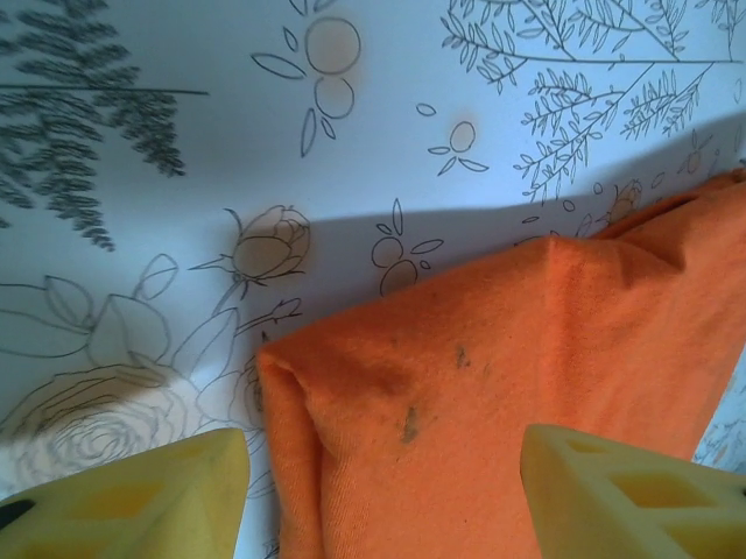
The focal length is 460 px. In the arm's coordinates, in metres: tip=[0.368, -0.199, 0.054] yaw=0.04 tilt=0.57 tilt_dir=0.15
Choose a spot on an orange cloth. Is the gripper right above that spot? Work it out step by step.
Orange cloth: pixel (402, 401)
Going straight down, the gripper lands at: (372, 432)
Gap right in the image ≈ 0.008 m
Gap up in the image ≈ 0.004 m
Image right, in the arm's axes = (cos(yaw), sin(yaw)) = (cos(0.04), sin(0.04)) = (0.999, 0.040)
Image up, in the arm's axes = (-sin(yaw), cos(yaw)) = (-0.040, 0.999)
Move = gap right × image right + gap up × image up = 0.008 × (0.999, 0.040) + 0.004 × (-0.040, 0.999) = (0.008, 0.004) m
Target = tip + move = (0.368, -0.199) + (0.008, 0.004) = (0.376, -0.195) m
Length of the move = √(0.008² + 0.004²) = 0.009 m
Lined up (within 0.02 m)? 0.009 < 0.02, so yes
